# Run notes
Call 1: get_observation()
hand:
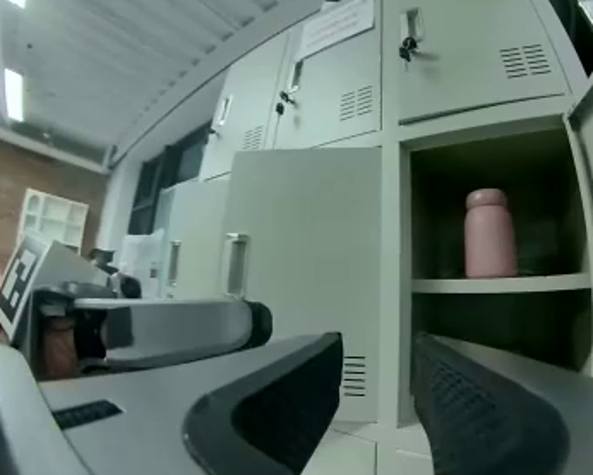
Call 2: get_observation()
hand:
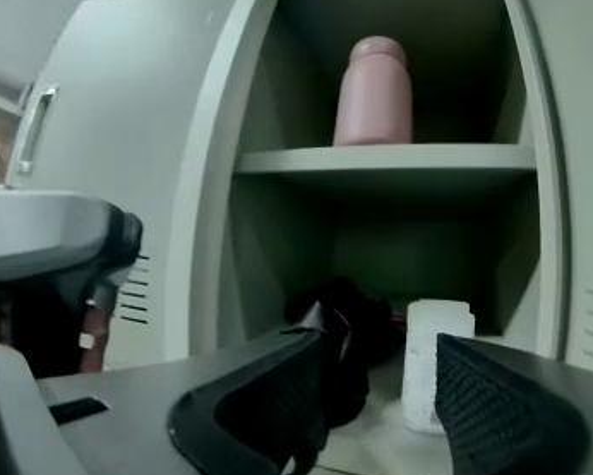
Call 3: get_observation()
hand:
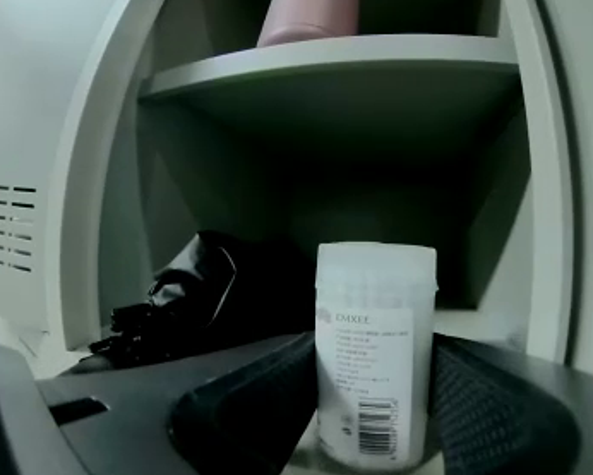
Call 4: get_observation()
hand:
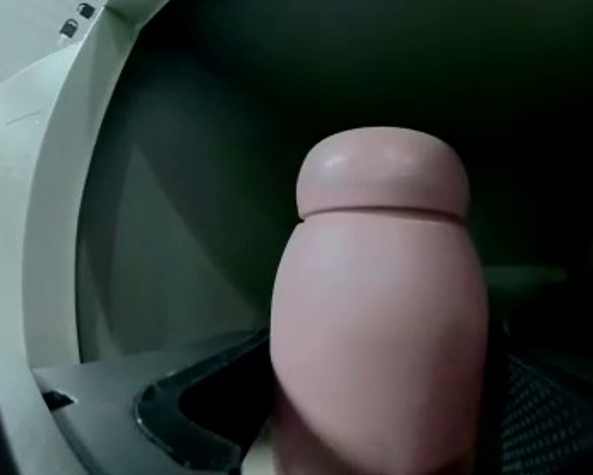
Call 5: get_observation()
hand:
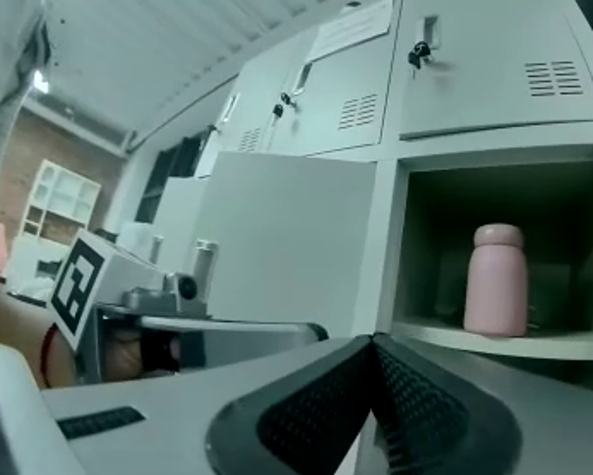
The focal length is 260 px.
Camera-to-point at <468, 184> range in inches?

around 13.1 in

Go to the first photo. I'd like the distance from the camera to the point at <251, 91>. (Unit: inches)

around 27.0 in

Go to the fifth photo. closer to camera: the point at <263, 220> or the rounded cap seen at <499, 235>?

the rounded cap seen at <499, 235>

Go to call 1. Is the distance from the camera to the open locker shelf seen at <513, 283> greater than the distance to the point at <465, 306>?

no

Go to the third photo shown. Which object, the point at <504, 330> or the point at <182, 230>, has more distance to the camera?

the point at <182, 230>

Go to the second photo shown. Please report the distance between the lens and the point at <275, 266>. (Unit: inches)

around 14.5 in

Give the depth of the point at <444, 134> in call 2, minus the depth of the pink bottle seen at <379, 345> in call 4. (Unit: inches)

15.9 in

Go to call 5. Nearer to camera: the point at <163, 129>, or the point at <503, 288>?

the point at <503, 288>

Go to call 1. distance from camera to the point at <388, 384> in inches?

around 12.6 in

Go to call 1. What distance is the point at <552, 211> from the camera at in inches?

around 17.3 in

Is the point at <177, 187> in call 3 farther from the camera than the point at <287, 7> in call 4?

yes

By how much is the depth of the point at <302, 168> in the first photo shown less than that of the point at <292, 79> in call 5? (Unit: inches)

5.7 in

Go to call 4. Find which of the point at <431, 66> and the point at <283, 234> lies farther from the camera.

the point at <283, 234>

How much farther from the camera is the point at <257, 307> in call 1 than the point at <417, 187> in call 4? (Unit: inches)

3.0 in

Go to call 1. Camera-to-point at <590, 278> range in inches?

around 7.6 in

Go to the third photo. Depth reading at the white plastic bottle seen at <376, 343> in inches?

around 3.1 in

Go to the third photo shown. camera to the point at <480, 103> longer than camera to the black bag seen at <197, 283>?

yes

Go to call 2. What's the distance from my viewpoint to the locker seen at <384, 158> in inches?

around 7.8 in

